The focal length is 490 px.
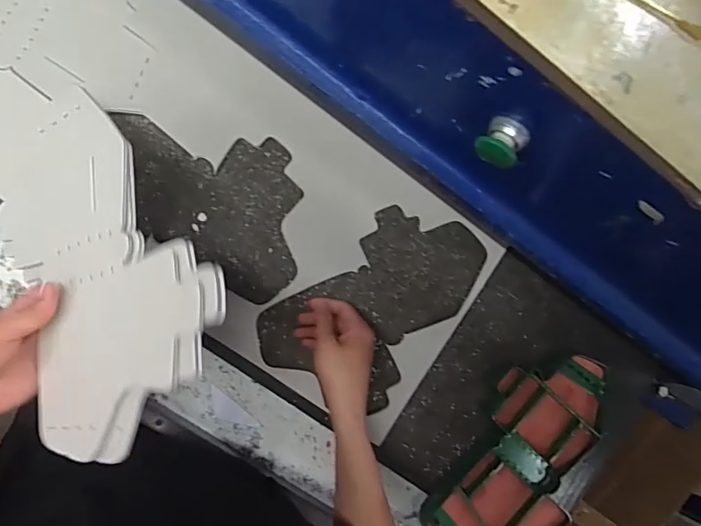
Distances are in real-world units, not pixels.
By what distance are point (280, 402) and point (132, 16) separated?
1.649 ft

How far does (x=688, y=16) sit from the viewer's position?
0.389 metres

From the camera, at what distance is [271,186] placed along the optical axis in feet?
1.991

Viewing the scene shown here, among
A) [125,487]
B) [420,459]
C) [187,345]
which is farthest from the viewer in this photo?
[420,459]

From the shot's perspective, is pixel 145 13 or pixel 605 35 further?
pixel 145 13

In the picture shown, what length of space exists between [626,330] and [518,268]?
5.75 inches

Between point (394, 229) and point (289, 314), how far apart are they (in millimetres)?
175

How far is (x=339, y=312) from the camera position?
0.572m

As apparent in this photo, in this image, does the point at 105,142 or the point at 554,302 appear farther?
the point at 554,302

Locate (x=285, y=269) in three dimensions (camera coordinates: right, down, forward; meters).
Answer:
(-0.083, 0.009, 0.606)

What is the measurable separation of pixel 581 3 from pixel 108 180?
0.393m

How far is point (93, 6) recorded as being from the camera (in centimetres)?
56.1

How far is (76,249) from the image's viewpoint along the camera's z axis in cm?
41.5

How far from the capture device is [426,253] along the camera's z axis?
647 millimetres

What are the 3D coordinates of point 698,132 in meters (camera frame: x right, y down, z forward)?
(0.266, -0.099, 0.393)

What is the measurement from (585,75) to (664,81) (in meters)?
0.061

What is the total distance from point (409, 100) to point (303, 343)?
30.5cm

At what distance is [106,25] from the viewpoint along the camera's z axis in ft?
1.850

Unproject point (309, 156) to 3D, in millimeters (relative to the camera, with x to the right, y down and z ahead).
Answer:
(-53, -132, 614)

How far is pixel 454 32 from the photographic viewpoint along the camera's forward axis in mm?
364

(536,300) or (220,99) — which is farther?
(536,300)

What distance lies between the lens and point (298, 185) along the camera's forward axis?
0.611 m

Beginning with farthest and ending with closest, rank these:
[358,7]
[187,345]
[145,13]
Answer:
[145,13]
[358,7]
[187,345]
